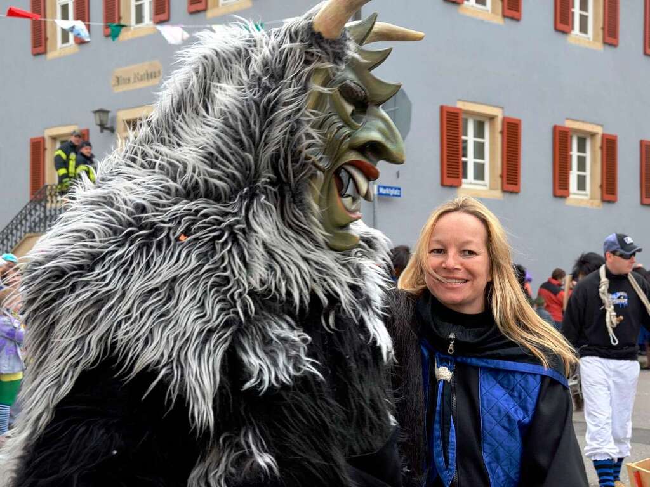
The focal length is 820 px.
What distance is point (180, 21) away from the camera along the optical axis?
1511 centimetres

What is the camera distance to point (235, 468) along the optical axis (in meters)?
1.52

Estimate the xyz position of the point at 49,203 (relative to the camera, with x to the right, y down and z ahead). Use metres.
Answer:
(-5.53, -0.80, 16.39)

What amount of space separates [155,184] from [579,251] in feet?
51.6

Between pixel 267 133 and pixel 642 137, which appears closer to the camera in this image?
pixel 267 133

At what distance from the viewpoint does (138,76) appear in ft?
51.5

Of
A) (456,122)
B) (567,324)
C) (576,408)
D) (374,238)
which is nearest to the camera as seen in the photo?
(374,238)

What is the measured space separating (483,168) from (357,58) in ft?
45.3

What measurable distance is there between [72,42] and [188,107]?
16440 millimetres

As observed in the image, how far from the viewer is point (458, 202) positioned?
8.43 feet

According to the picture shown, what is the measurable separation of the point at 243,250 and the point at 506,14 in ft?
46.9

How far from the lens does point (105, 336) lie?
157cm

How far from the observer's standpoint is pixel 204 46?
5.98ft

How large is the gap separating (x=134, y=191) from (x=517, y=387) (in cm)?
127

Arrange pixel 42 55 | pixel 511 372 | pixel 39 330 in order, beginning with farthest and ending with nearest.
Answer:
pixel 42 55, pixel 511 372, pixel 39 330

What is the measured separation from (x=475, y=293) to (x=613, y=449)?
4194mm

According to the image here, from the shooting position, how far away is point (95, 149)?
1638 cm

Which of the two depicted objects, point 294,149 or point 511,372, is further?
point 511,372

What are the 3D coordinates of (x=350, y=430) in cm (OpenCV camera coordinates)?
(5, 40, 173)

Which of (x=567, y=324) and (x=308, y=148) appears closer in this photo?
(x=308, y=148)

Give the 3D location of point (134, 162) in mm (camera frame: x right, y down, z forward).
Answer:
(-414, -176, 1775)

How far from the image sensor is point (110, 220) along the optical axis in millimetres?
1661

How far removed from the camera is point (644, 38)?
58.6ft
